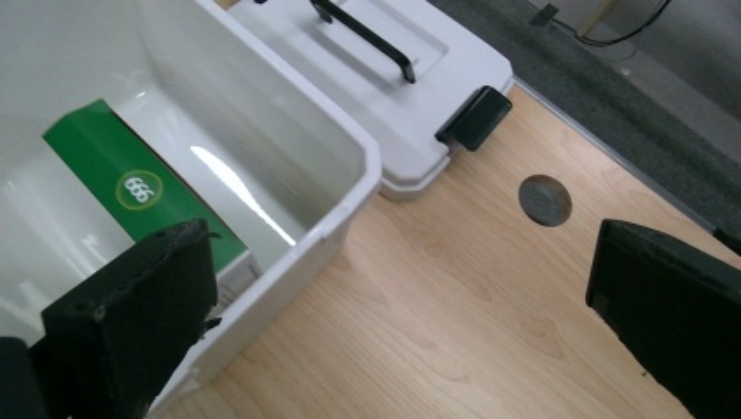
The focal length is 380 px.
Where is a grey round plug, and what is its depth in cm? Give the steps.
Position in the image: (544, 201)
Edge pixels: (519, 200), (570, 200)
Apparent span = 570 − 519 = 51 px
True span ≈ 4.7 cm
Distance = focal length × true span ÷ apparent span = 380 × 4.7 ÷ 51 = 35.0 cm
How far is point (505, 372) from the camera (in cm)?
27.5
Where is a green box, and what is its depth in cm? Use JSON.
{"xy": [130, 187], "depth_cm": 14.3}
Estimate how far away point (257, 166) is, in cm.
30.6
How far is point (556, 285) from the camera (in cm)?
30.4
